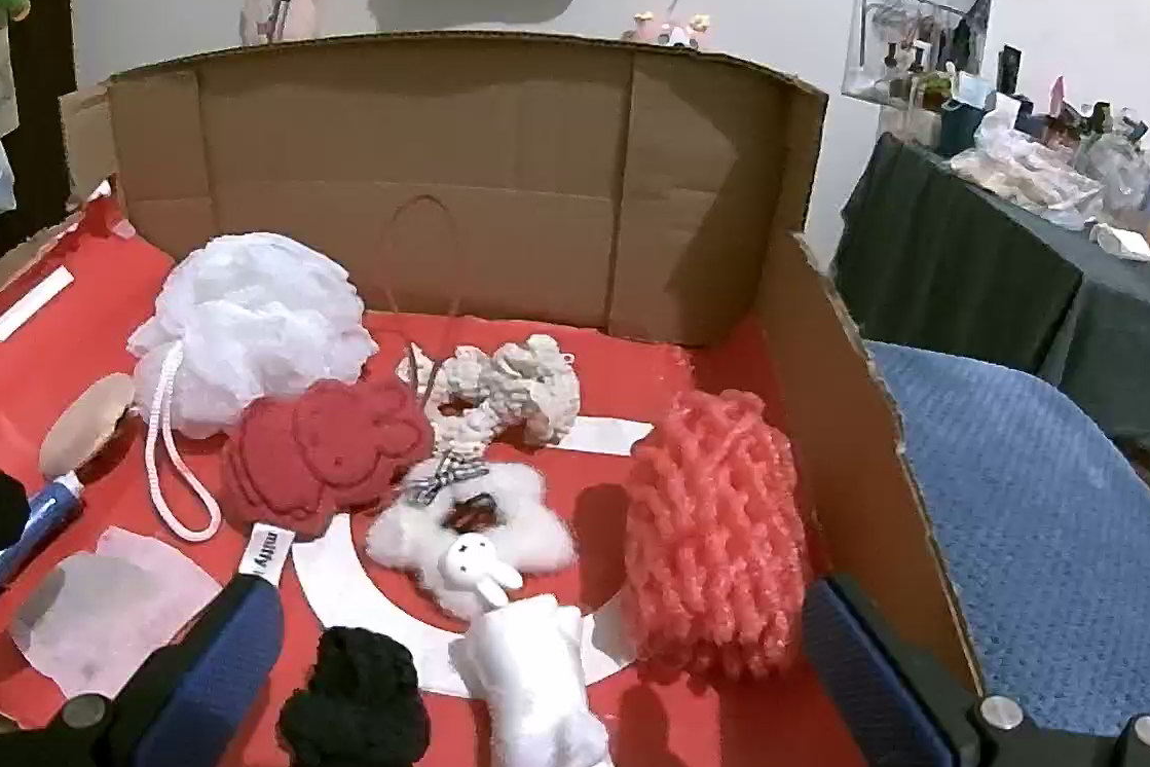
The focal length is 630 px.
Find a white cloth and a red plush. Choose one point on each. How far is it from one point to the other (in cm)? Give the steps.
White cloth: at (552, 754), depth: about 12.1 cm
Red plush: at (335, 447), depth: about 18.5 cm
Gap across the image: about 9.0 cm
Depth gap = 18.5 - 12.1 = 6.4 cm
Total distance = sqrt(gap across the image^2 + depth gap^2) = sqrt(9.0^2 + 6.4^2) = 11.0 cm
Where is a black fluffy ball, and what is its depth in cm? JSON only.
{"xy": [353, 730], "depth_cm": 11.6}
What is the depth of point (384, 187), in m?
0.28
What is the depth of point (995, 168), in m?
0.69
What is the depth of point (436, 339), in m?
0.29
